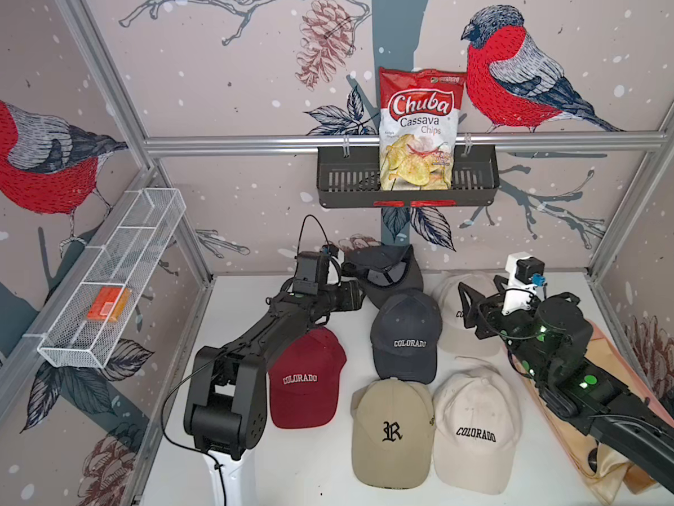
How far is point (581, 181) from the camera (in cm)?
108.1
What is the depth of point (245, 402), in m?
0.530
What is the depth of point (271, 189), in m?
1.080
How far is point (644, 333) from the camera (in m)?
1.067
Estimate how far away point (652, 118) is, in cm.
93.8
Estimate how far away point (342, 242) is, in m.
1.209
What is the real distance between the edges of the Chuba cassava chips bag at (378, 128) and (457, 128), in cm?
16.7
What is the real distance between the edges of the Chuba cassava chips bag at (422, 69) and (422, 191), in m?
0.250
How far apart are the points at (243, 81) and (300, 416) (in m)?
0.744
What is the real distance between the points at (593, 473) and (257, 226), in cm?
101.8
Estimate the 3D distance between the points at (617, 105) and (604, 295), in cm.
54.4
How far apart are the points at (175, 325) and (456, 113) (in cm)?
90.8
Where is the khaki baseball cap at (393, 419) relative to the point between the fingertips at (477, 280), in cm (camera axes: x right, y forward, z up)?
-14.3, 13.9, -28.1
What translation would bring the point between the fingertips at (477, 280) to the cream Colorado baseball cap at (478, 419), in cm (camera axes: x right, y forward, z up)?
3.7, 14.3, -28.3
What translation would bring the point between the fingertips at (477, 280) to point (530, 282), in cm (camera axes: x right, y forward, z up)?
4.3, -13.8, -1.1
